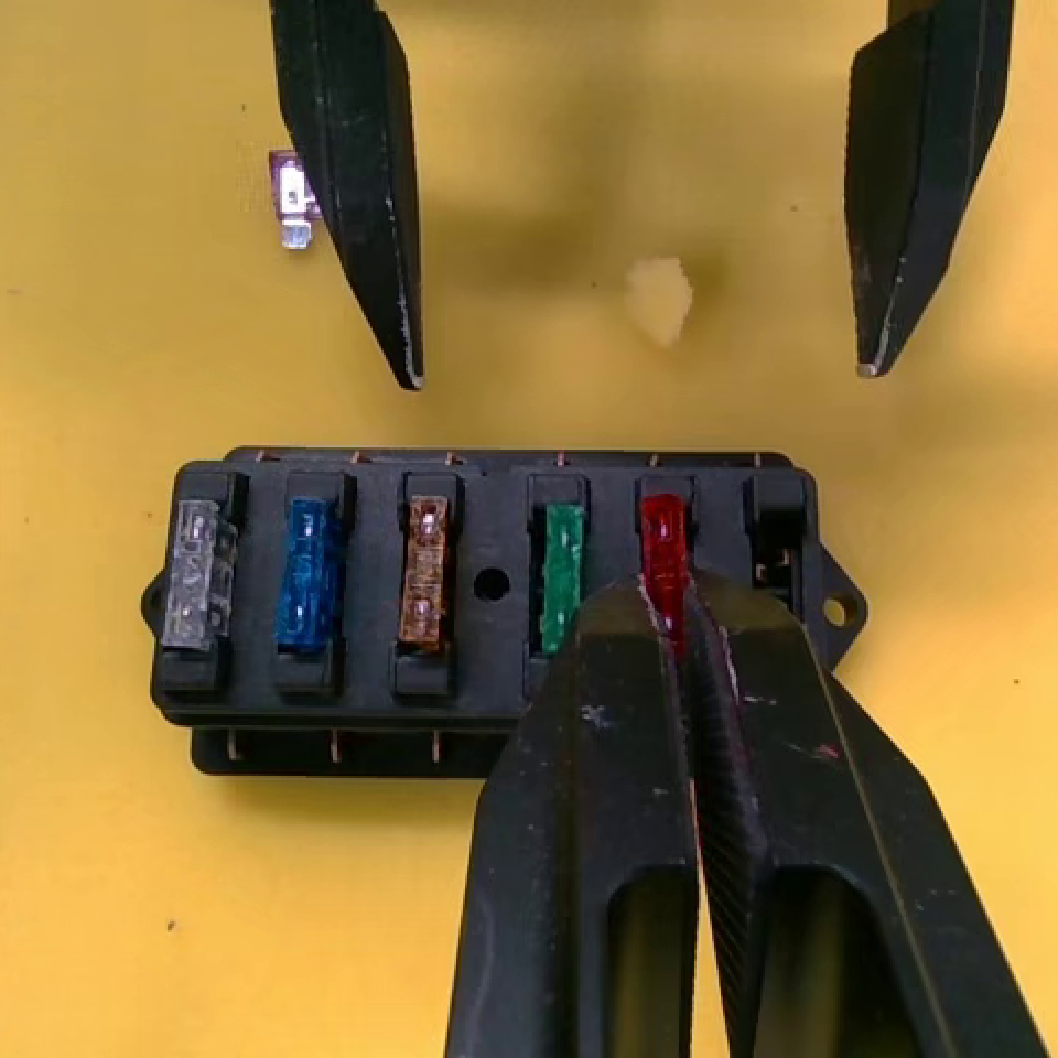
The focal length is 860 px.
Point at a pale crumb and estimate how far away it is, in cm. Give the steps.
Location: (660, 287)
Edge pixels: (627, 303), (691, 303)
Apparent size = 691 - 627 = 64 px
Physical size ≈ 1.2 cm
Distance from the camera = focal length * physical size / apparent size = 860 * 1.2 / 64 = 16.1 cm
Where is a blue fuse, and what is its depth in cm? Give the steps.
Location: (311, 589)
Edge pixels: (305, 650), (321, 501)
Apparent size = sqrt((321 - 305)^2 + (650 - 501)^2) = 150 px
Physical size ≈ 2.1 cm
Distance from the camera = focal length * physical size / apparent size = 860 * 2.1 / 150 = 12.0 cm
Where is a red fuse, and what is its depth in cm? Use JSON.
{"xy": [664, 512], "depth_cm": 11.4}
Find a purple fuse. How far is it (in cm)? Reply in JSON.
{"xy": [296, 208], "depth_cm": 16.1}
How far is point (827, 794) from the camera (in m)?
0.062
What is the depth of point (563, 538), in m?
0.122
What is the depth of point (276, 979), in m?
0.134
